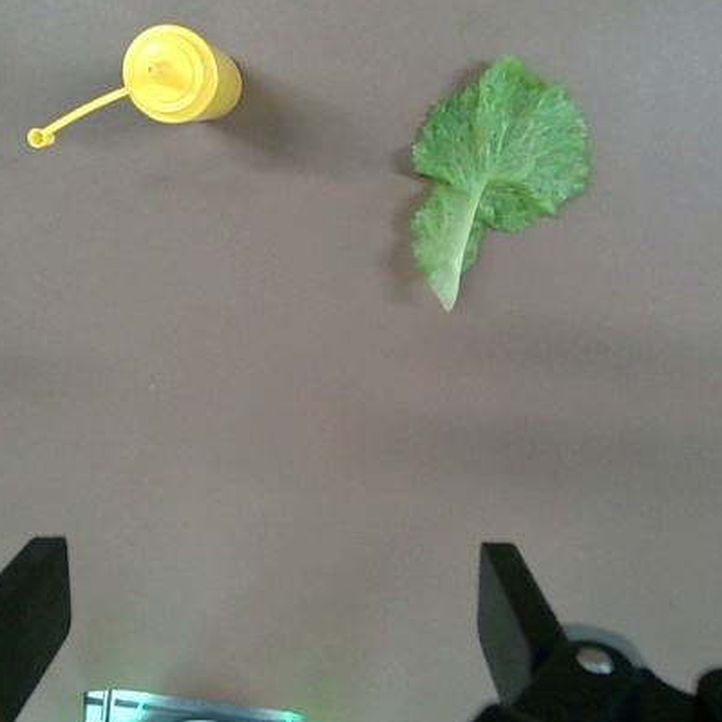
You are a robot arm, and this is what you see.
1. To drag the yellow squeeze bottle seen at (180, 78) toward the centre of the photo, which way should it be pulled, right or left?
right
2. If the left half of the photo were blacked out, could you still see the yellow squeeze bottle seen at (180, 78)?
no
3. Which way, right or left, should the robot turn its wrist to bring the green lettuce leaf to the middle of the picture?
right
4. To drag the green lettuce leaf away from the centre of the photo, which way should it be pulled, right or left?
right
